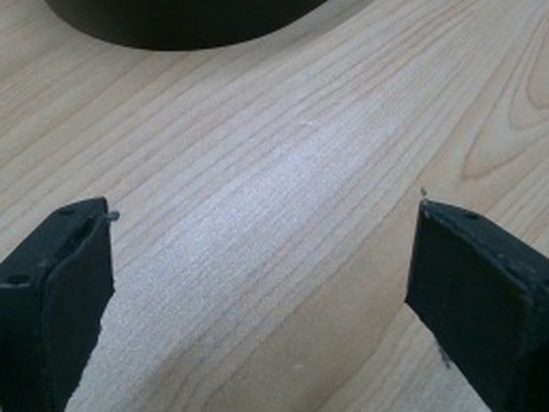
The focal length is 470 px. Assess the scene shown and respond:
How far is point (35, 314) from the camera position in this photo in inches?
2.52

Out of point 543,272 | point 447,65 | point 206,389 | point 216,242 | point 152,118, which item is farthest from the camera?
point 447,65

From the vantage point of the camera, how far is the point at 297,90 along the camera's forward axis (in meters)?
0.178

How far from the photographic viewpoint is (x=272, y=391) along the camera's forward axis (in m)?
0.120

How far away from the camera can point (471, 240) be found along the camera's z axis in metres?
0.083

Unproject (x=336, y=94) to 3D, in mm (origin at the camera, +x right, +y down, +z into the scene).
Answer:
(23, -42, 178)

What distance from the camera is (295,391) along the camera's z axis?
0.120 metres

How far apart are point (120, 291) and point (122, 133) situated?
61mm

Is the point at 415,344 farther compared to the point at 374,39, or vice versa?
the point at 374,39

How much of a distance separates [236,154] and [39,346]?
10.4cm

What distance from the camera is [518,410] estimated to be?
75mm

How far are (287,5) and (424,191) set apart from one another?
0.309ft

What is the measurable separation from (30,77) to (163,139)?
6.5cm

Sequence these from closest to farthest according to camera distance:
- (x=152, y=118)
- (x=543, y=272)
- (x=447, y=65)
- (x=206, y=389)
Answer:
(x=543, y=272), (x=206, y=389), (x=152, y=118), (x=447, y=65)

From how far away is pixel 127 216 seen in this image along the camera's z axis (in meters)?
0.144

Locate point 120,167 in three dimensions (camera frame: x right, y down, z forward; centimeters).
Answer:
(-5.3, -1.3, 15.4)

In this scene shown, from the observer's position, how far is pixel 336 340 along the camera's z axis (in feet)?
0.422

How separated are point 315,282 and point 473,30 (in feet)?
0.439

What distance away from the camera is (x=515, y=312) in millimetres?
72

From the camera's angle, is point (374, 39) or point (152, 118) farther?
point (374, 39)

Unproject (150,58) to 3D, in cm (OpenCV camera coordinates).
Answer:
(-5.1, -6.0, 18.4)

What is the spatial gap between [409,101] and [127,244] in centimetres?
11.4

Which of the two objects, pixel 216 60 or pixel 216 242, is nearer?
pixel 216 242
